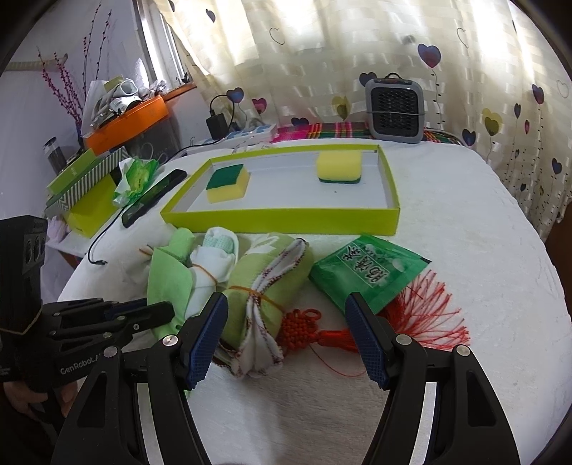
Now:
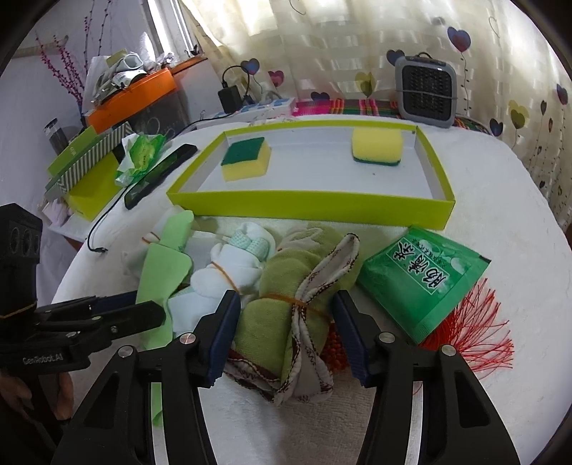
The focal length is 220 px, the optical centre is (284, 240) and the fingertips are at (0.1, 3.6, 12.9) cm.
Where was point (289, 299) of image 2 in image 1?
[247, 289]
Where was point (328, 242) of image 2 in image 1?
[282, 246]
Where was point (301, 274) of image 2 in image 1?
[257, 271]
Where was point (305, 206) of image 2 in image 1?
[274, 221]
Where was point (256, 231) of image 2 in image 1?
[221, 232]
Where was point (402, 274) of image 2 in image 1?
[349, 271]
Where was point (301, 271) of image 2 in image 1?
[258, 268]
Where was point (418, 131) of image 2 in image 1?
[379, 150]
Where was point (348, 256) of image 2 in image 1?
[296, 256]
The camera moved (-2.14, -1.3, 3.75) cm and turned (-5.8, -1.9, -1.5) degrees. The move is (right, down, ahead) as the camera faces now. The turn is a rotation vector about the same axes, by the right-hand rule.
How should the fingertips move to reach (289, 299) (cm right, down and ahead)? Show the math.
In image 1: (247, 289)
Lens distortion: small
Corrected for the turn = (247, 289) rotated by (5.8, 1.9, 1.5) degrees = (254, 265)
Disparity in x = 254 - 289 = -35 px
Pixels from centre = 254 - 284 = -30 px
Depth = (focal length * move right - pixels from centre * move ahead) / disparity = (220 * (-2.14) - (-30) * 3.75) / (-35) = (-470.8 - (-112.5)) / (-35) = -358.3 / (-35) = 10.2 cm
Right of the camera = (x - centre x) * depth / focal length = (289 - 284) * 10.2 / 220 = 0.2 cm
Down from the camera = (y - centre y) * depth / focal length = (299 - 240) * 10.2 / 220 = 2.7 cm
From the fingertips = (right, down, depth) - fingertips = (0.2, 2.7, 10.2) - (0.1, 3.6, 12.9) = (0.1, -0.9, -2.7) cm
Would the fingertips close on that exact spot? maybe
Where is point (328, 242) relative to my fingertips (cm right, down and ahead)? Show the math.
In image 1: (282, 246)
Lens distortion: small
Corrected for the turn = (282, 246) rotated by (5.8, 1.9, 1.5) degrees = (289, 224)
Disparity in x = 289 - 328 = -39 px
Pixels from centre = 289 - 284 = 5 px
Depth = (focal length * move right - pixels from centre * move ahead) / disparity = (220 * (-2.14) - 5 * 3.75) / (-39) = (-470.8 - 18.75) / (-39) = -489.55 / (-39) = 12.6 cm
Right of the camera = (x - centre x) * depth / focal length = (328 - 284) * 12.6 / 220 = 2.5 cm
Down from the camera = (y - centre y) * depth / focal length = (242 - 240) * 12.6 / 220 = 0.1 cm
From the fingertips = (right, down, depth) - fingertips = (2.5, 0.1, 12.6) - (0.1, 3.6, 12.9) = (2.4, -3.5, -0.3) cm
Would the fingertips close on that exact spot? no
